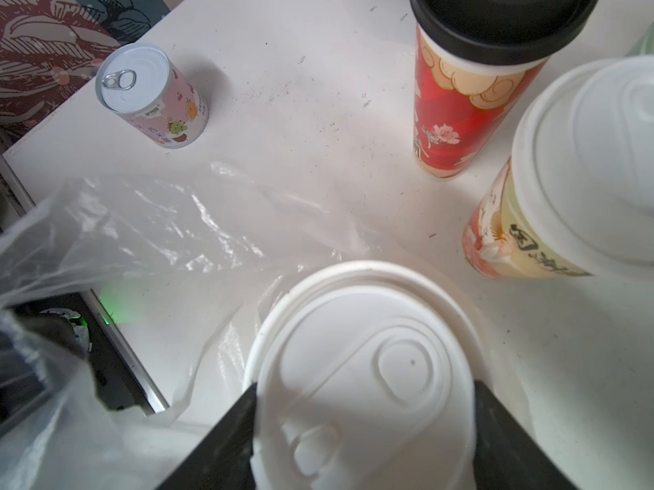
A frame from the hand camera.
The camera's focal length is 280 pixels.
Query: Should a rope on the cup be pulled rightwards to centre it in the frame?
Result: no
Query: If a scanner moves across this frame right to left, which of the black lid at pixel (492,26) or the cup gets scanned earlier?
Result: the cup
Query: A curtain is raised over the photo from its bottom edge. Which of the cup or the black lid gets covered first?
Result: the cup
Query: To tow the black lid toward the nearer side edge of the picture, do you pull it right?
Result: yes
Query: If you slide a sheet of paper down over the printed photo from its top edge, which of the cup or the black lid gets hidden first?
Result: the black lid
